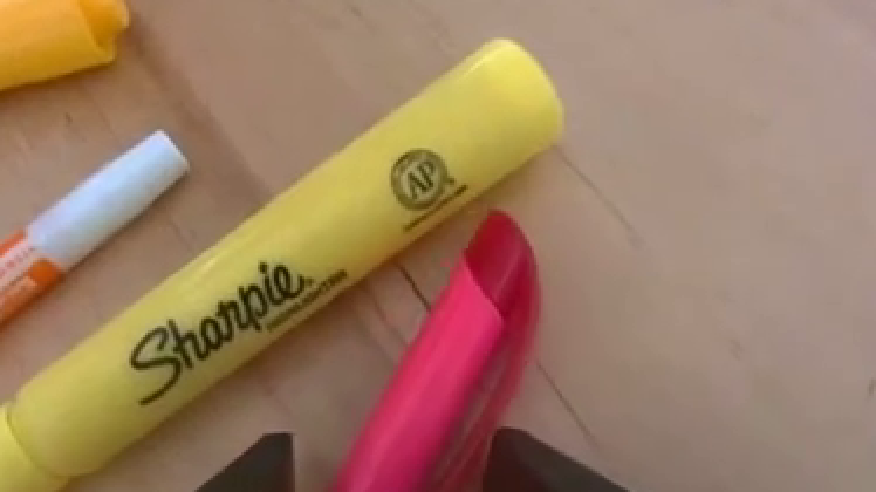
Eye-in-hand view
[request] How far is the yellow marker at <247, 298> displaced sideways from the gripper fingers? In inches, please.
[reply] 0.9 in to the left
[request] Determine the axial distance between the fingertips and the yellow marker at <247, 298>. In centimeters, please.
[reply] 0.8 cm
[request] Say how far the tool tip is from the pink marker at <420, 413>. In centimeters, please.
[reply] 1.1 cm
